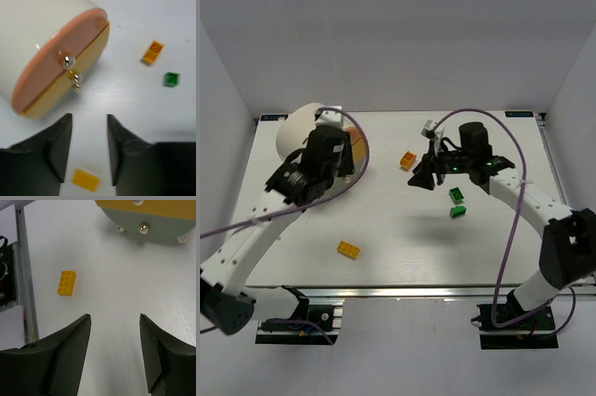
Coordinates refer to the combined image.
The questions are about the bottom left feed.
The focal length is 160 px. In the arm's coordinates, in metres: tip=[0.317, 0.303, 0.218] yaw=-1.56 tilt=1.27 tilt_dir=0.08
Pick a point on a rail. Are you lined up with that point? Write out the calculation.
Rail: at (26, 282)
Going straight down, the gripper lands at: (140, 342)
Offset right in the image ≈ -0.327 m
Offset up in the image ≈ 0.178 m
Image right, in the arm's axes = (cos(yaw), sin(yaw)) = (cos(-1.56), sin(-1.56)) = (0.011, -1.000)
Image up, in the arm's axes = (-sin(yaw), cos(yaw)) = (1.000, 0.011)
Move = offset right × image right + offset up × image up = -0.327 × (0.011, -1.000) + 0.178 × (1.000, 0.011) = (0.174, 0.329) m
New position = tip + move = (0.317, 0.303) + (0.174, 0.329) = (0.491, 0.632) m
Distance to move = √(0.174² + 0.329²) = 0.372 m
Lined up (within 0.02 m)? 0.372 ≥ 0.02, so no
